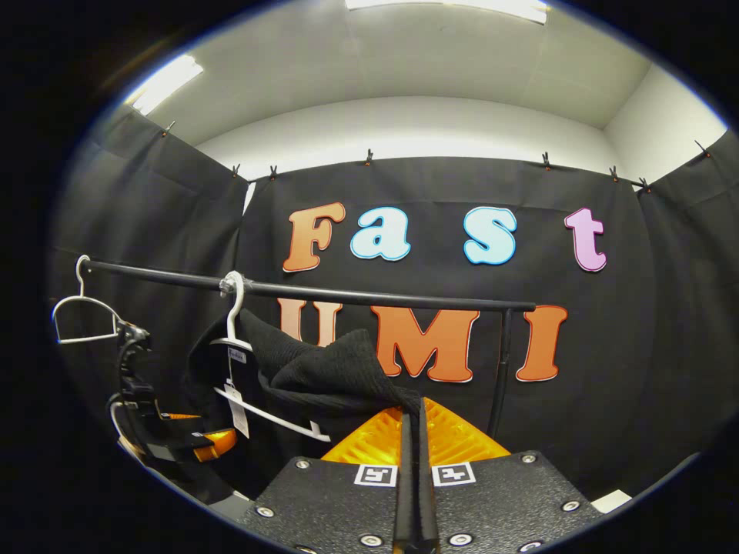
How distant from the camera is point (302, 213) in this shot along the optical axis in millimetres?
1128

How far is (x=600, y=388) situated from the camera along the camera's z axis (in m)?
0.533

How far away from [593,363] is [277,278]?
142.2 cm

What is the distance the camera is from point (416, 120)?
1058mm

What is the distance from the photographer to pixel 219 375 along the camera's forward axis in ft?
1.020

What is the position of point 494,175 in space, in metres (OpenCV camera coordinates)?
(0.499, -0.486, 0.840)

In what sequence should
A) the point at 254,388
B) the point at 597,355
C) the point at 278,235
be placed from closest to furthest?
the point at 254,388 < the point at 597,355 < the point at 278,235

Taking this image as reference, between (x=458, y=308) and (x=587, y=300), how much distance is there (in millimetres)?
722

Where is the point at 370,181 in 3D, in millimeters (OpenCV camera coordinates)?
(-8, -495, 1045)

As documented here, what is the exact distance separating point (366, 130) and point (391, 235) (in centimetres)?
77.4

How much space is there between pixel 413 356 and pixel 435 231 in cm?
53.1

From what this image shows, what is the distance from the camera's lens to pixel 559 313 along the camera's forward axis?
2.216 feet

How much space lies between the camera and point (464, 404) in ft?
2.457

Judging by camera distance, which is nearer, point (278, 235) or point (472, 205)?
point (472, 205)

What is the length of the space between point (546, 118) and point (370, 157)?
3.562 ft

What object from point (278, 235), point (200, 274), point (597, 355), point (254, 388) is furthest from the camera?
point (278, 235)

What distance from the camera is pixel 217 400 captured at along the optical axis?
0.317 meters

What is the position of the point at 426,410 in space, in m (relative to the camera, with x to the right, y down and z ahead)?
(0.029, 0.085, 0.115)

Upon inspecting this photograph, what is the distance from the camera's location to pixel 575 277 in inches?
26.27

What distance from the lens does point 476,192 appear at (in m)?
0.856

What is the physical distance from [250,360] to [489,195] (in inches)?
38.14

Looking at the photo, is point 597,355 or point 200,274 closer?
point 597,355

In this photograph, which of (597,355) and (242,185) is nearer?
(597,355)
